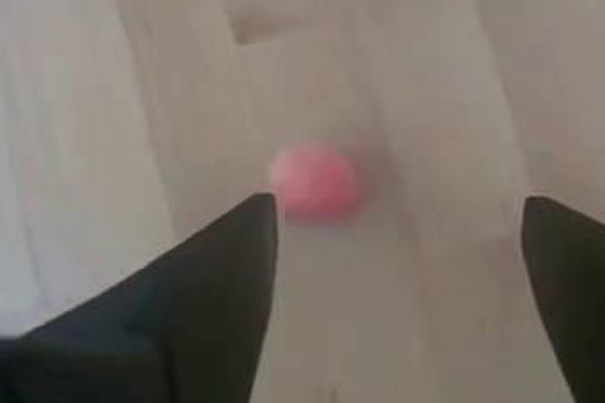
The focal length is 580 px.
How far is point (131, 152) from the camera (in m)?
0.237
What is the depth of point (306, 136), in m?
0.224
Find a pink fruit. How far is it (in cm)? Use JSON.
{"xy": [315, 181], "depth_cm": 19.5}
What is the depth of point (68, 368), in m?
0.039
